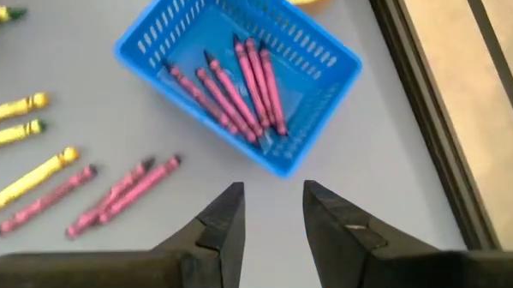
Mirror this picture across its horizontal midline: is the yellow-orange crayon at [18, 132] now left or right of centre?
left
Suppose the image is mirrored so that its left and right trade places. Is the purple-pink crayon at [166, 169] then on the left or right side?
right
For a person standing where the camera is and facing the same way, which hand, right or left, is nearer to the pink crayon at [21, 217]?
left
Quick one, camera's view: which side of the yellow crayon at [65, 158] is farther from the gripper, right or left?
left
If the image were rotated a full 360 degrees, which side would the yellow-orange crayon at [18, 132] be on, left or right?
left
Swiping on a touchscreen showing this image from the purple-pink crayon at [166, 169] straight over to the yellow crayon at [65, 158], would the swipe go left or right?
left
